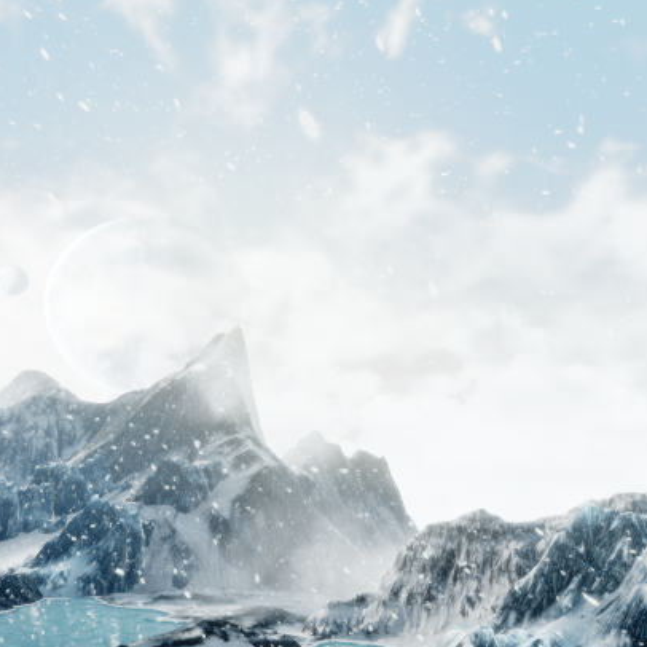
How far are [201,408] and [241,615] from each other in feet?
144

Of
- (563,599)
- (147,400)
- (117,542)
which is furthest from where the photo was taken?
(147,400)

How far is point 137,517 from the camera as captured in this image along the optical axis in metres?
38.2

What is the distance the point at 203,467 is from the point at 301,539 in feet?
38.7

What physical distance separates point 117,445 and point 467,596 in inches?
1917

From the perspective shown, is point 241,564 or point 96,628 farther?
point 241,564

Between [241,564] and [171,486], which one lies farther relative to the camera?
[171,486]

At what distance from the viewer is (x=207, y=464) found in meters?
48.8

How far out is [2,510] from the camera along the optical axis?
140 feet

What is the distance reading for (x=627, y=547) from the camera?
55.8ft

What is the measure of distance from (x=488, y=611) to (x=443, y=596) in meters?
2.26

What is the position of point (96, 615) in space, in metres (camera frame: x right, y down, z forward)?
(-11.16, 14.57, 25.24)

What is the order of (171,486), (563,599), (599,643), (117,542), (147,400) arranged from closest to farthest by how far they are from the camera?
1. (599,643)
2. (563,599)
3. (117,542)
4. (171,486)
5. (147,400)

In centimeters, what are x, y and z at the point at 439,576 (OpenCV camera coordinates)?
(498, 1107, 2205)

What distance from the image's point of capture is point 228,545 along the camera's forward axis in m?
40.2

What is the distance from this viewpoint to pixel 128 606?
27149mm

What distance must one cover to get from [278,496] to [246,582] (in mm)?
9002

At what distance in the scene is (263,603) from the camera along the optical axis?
3167 centimetres

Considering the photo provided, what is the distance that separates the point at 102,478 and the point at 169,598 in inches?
1132

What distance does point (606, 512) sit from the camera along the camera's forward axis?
62.0 feet

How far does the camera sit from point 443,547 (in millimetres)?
23156

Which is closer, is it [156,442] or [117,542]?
[117,542]

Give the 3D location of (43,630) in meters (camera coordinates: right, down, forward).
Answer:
(-11.07, 12.30, 20.35)
